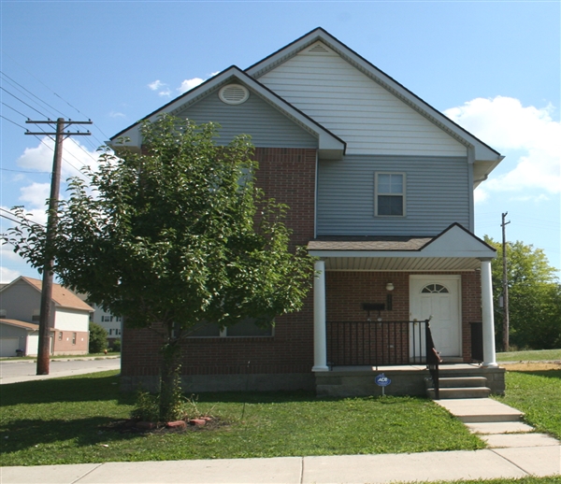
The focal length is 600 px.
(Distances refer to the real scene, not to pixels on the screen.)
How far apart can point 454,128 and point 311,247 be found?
4.97m

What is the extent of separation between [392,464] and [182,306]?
143 inches

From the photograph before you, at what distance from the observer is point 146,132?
9.87 m

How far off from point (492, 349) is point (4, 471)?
8999mm

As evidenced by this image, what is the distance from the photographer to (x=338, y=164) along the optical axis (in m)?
14.5

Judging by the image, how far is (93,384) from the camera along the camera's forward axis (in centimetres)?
1506

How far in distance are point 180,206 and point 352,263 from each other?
17.4 ft

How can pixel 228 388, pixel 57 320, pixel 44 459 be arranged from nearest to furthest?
pixel 44 459
pixel 228 388
pixel 57 320

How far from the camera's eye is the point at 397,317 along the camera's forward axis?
45.3ft

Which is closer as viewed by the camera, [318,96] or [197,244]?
[197,244]

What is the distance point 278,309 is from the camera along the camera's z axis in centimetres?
946

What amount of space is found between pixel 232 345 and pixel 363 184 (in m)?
4.93

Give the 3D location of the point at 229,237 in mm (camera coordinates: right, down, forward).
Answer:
(-811, -67, 9523)

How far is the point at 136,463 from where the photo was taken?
7.18m

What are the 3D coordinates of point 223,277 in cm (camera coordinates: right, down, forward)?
(-83, 53, 873)

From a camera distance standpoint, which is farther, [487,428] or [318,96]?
[318,96]

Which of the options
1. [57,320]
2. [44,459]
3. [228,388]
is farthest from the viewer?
[57,320]

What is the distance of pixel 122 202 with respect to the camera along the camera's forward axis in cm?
877

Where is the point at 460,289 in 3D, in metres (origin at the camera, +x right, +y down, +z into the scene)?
(4.24, 1.11, 14.09)

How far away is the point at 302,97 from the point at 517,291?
2005 inches

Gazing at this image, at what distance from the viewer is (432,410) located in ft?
32.1

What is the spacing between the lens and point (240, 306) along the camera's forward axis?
922cm

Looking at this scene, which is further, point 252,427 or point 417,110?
point 417,110
